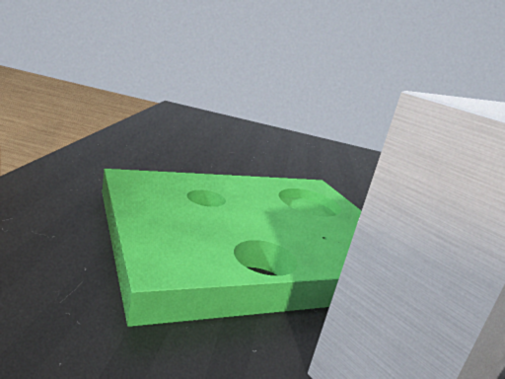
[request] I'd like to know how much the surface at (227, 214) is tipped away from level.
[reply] 0°.
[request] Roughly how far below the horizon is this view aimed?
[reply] 21°.
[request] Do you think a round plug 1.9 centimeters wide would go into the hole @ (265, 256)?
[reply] Yes.
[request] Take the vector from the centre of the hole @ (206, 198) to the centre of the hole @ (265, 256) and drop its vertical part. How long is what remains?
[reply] 8.5 centimeters.
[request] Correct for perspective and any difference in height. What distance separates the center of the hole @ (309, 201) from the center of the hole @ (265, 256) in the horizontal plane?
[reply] 11.4 centimeters.
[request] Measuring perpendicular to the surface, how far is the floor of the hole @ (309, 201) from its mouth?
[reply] 0.9 centimeters.
